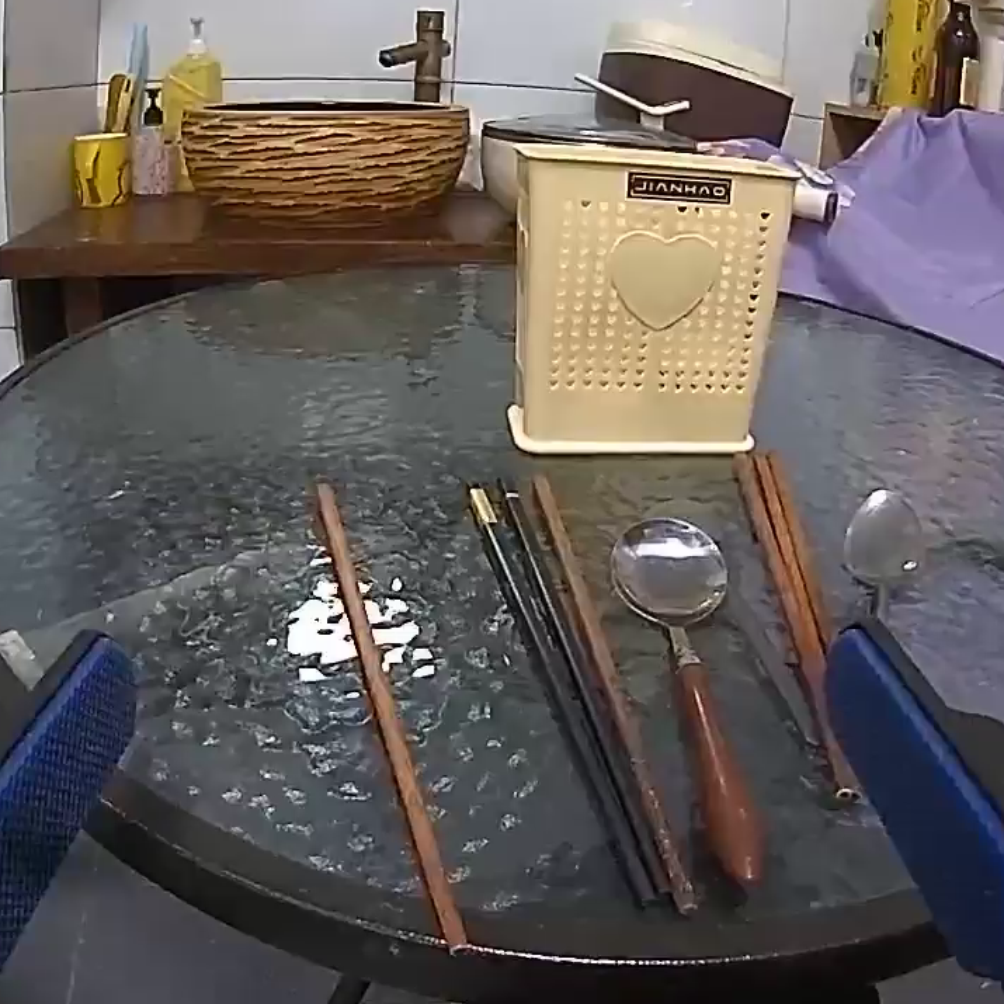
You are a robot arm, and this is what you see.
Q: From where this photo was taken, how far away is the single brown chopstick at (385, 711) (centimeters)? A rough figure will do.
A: 26 centimeters.
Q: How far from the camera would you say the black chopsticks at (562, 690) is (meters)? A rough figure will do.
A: 0.27 meters.
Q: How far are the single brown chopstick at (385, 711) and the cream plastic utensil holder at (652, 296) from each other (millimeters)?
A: 252 millimeters.
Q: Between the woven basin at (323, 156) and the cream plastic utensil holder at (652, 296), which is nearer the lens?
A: The cream plastic utensil holder.
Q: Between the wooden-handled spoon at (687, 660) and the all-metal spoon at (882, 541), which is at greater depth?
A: The all-metal spoon.
